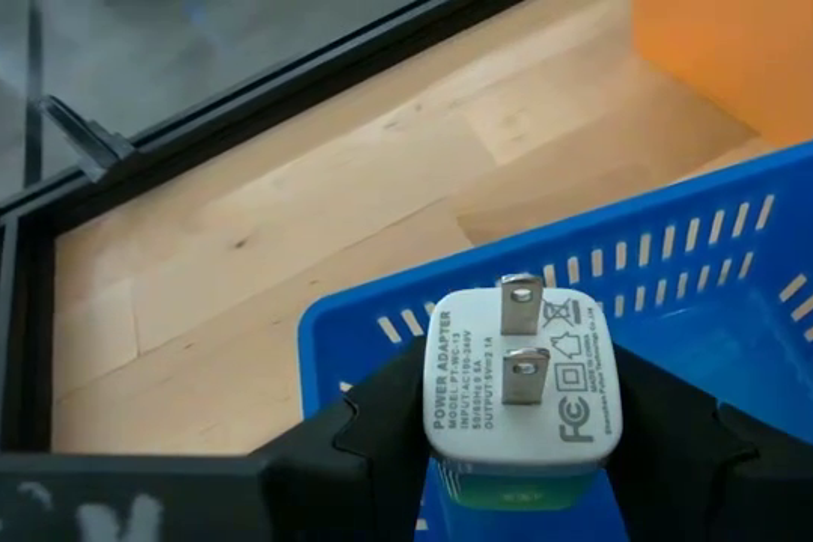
The span of the white power adapter from edge to edge is 3.2 cm.
distance from the blue basket at 756,268 to the white power adapter at 521,393 is roughly 11.3 cm
